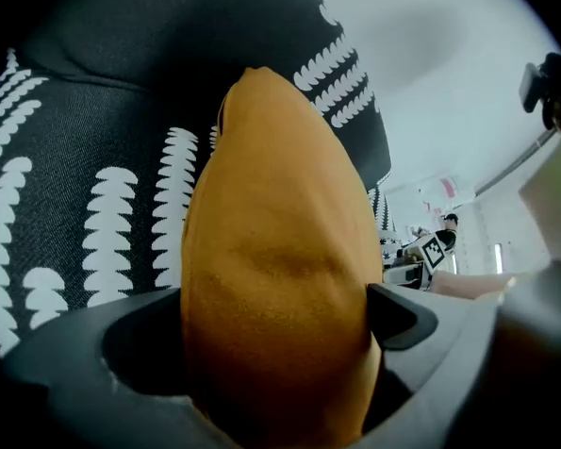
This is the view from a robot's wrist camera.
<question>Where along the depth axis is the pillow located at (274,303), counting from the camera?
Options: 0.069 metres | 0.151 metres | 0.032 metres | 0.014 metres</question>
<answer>0.069 metres</answer>
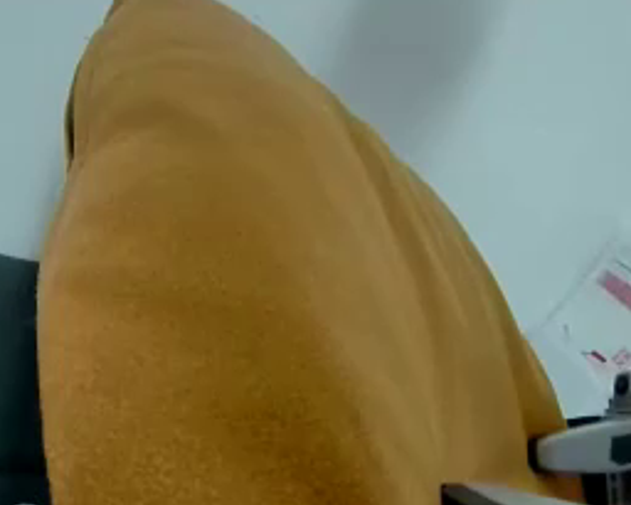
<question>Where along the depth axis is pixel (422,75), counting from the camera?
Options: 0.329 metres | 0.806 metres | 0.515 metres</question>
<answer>0.515 metres</answer>
